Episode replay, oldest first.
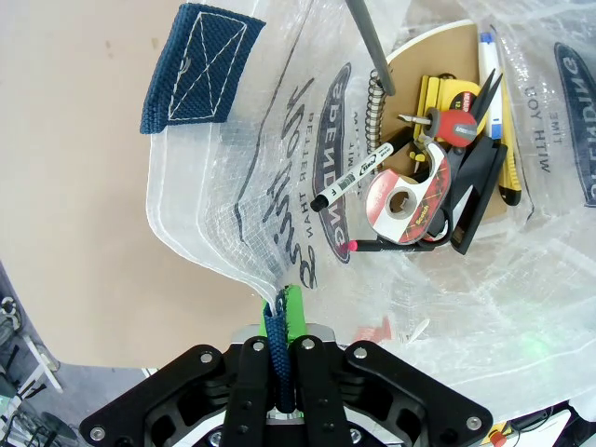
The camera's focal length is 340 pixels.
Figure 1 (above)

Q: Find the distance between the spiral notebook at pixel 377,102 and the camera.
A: Roughly 9.5 inches.
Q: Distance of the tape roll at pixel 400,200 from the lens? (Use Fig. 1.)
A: It's 10.9 inches away.
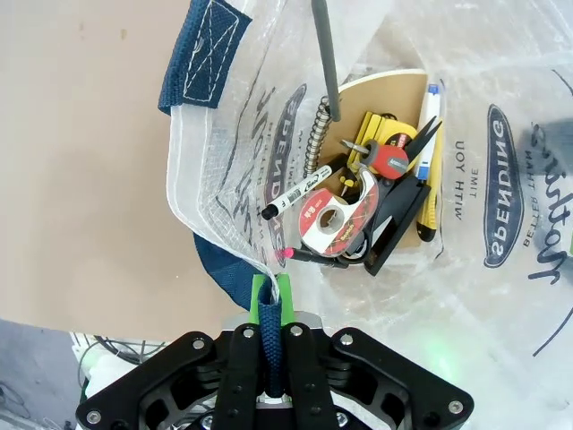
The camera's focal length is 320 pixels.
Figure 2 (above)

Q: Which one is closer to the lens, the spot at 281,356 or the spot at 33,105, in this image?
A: That would be the spot at 281,356.
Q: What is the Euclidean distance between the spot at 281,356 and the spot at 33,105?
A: Just about 15.4 inches.
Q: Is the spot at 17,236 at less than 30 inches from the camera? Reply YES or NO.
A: YES.
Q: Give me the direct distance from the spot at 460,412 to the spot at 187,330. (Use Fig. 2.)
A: Roughly 15.2 inches.
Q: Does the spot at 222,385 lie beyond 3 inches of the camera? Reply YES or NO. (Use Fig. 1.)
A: YES.
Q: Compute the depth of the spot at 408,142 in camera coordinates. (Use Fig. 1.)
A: The camera is 11.6 inches from the spot at 408,142.
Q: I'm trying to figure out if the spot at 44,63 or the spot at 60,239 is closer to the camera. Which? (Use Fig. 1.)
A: I'd say the spot at 44,63.
